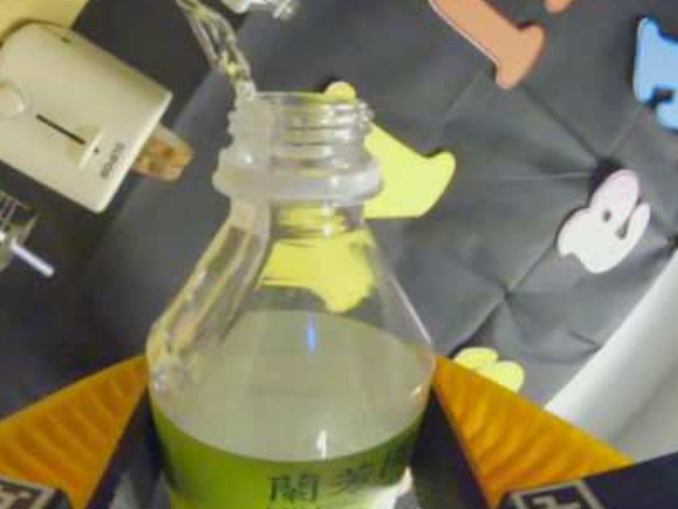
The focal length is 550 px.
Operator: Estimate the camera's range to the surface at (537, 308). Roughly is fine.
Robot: The depth is 119 cm.
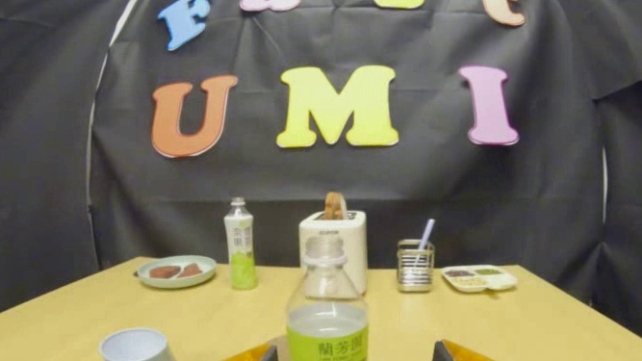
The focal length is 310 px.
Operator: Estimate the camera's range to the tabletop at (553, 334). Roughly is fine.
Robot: The depth is 29 cm.
